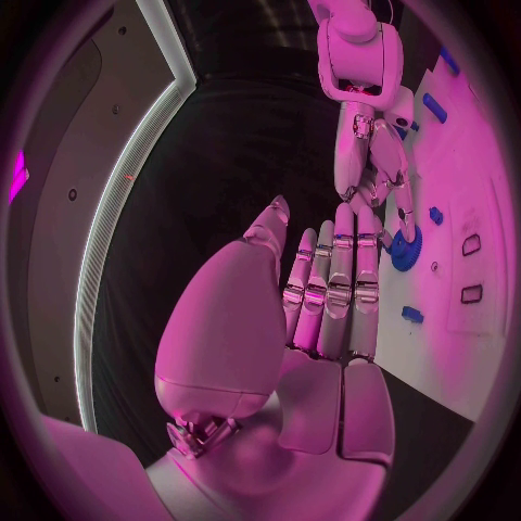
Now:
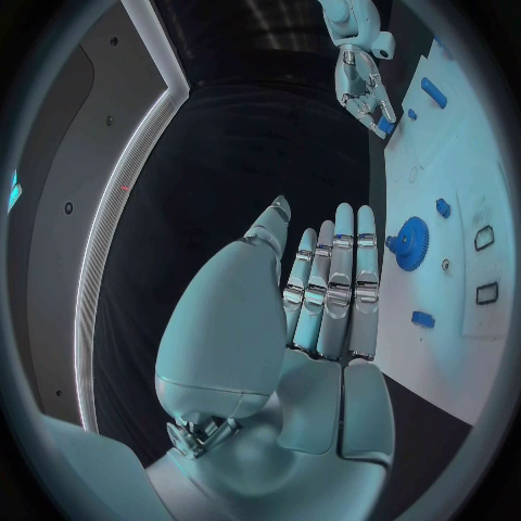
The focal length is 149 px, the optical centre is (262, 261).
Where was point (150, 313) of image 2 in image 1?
[151, 301]
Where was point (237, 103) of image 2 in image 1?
[243, 98]
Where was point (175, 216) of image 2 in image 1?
[179, 207]
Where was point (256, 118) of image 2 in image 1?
[262, 115]
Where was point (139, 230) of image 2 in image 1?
[142, 219]
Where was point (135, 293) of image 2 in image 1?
[136, 281]
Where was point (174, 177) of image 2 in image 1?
[178, 168]
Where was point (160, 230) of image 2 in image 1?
[163, 220]
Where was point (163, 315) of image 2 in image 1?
[164, 303]
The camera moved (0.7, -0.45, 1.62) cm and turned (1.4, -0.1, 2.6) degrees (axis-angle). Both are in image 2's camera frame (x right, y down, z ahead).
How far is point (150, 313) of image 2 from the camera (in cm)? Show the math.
Same point in image 1: (151, 301)
Lens distortion: too large to triangulate
Depth by eye ~ 59.5 cm
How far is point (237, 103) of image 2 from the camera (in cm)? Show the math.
Same point in image 1: (243, 98)
Lens distortion: too large to triangulate
Depth by eye ~ 79.1 cm
